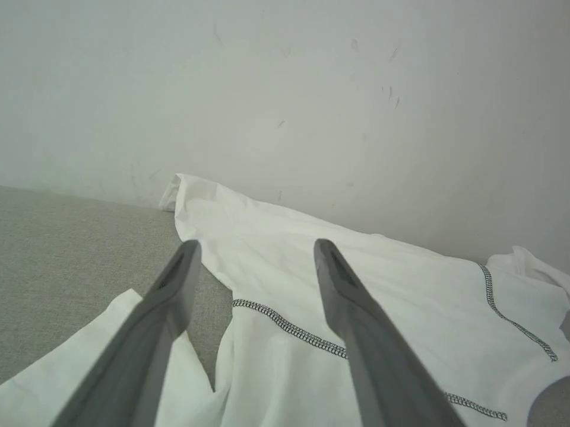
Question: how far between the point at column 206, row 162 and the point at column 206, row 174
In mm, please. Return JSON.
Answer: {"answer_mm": 22}

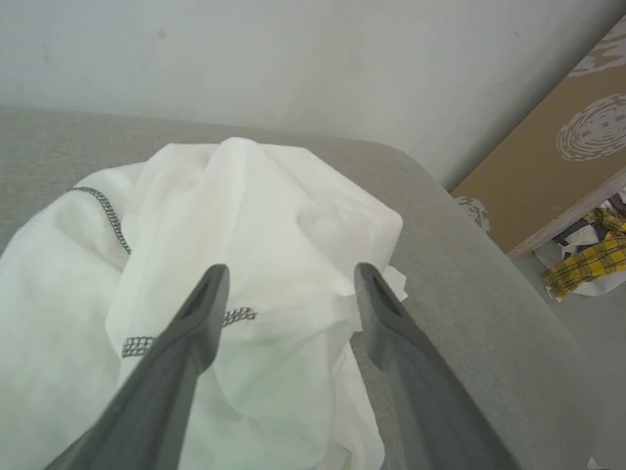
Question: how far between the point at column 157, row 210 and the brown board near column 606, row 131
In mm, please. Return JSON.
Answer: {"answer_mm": 947}

